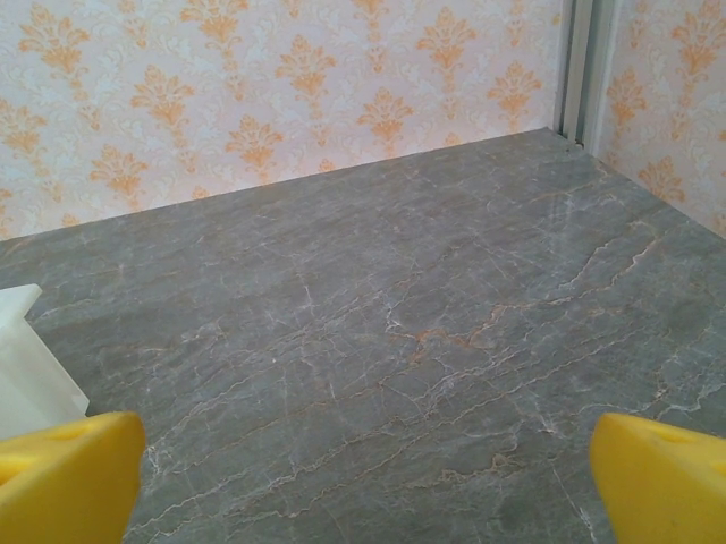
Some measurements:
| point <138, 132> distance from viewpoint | 17.4 inches |
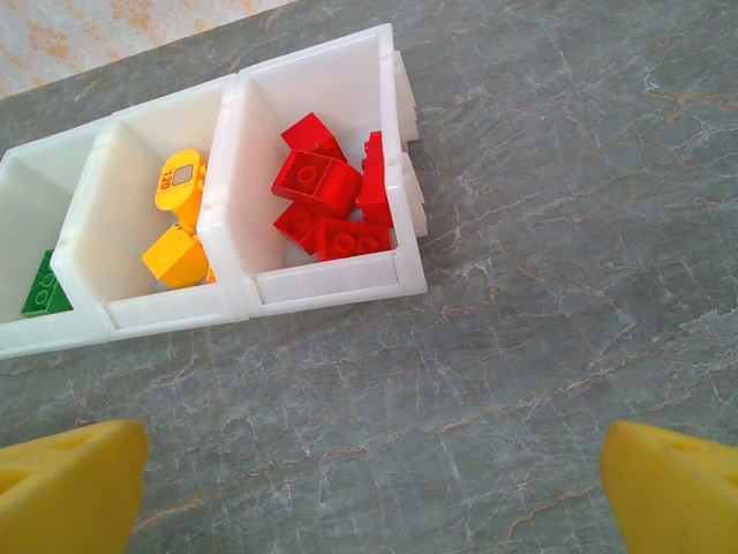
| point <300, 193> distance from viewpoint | 12.1 inches |
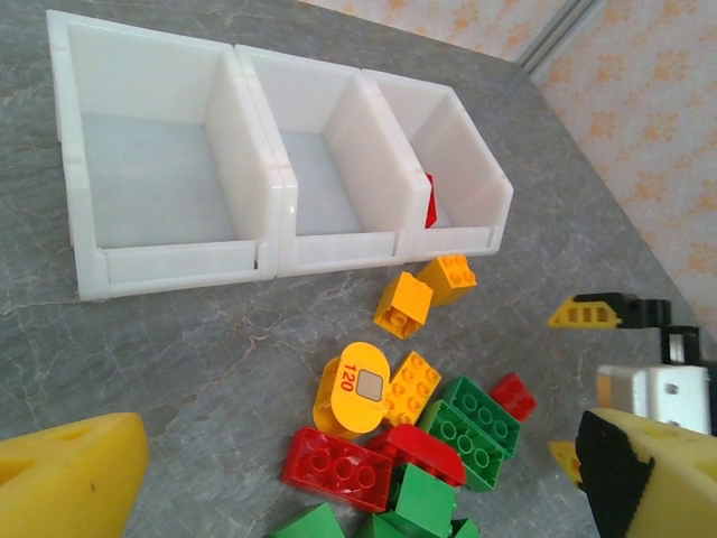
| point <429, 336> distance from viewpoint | 15.2 inches |
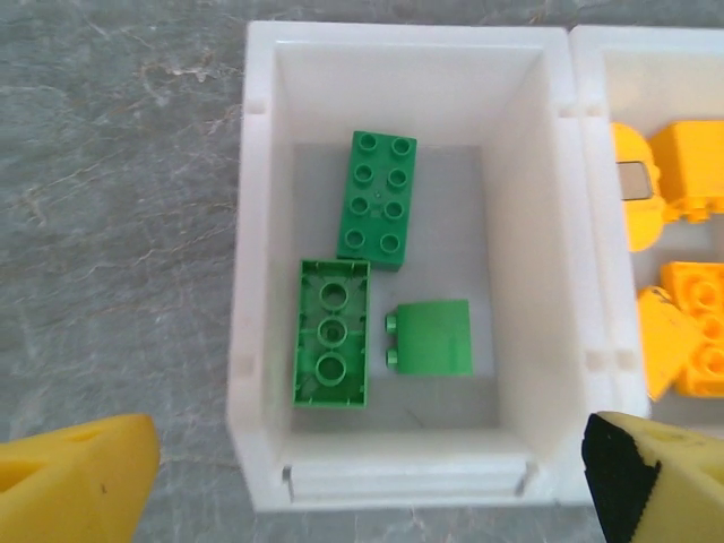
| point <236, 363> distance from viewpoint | 5.4 inches |
